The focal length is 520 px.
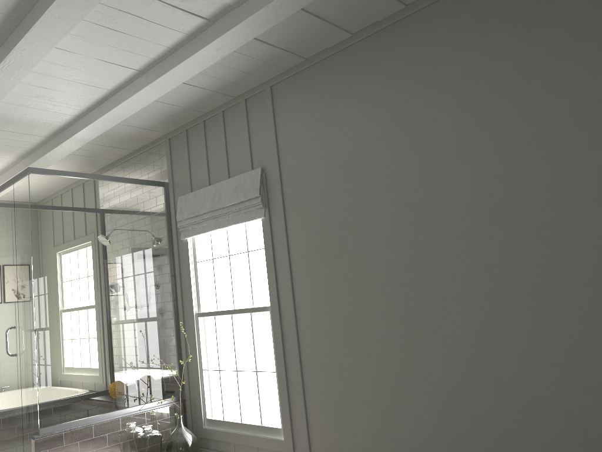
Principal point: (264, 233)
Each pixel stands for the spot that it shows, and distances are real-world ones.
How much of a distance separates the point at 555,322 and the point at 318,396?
154cm

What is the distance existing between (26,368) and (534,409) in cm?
328

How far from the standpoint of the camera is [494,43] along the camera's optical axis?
262 cm

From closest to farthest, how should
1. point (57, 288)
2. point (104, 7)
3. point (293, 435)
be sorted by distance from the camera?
point (104, 7), point (293, 435), point (57, 288)

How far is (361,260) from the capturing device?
3.16 m

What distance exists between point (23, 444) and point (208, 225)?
2.10 meters

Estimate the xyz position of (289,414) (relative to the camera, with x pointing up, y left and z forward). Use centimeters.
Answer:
(-122, -17, 354)

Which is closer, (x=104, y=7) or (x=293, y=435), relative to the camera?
(x=104, y=7)

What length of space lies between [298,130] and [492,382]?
196cm

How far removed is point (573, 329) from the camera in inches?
92.3

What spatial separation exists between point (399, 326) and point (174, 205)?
236 centimetres

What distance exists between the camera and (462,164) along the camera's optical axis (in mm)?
2725

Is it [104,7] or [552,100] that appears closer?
[552,100]

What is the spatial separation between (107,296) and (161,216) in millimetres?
877

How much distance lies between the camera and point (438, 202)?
282 centimetres

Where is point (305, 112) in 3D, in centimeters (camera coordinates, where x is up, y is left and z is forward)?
(82, -28, 350)

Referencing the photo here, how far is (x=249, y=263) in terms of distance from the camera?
3930 millimetres

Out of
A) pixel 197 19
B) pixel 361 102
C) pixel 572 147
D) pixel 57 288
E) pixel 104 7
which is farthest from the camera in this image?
pixel 57 288

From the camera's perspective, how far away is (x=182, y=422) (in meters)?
4.09

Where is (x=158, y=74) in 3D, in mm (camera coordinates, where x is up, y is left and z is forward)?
(1023, 680, 3332)

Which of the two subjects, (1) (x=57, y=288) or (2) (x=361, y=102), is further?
(1) (x=57, y=288)

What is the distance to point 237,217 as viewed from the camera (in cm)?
393

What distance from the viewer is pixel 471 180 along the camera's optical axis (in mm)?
2689
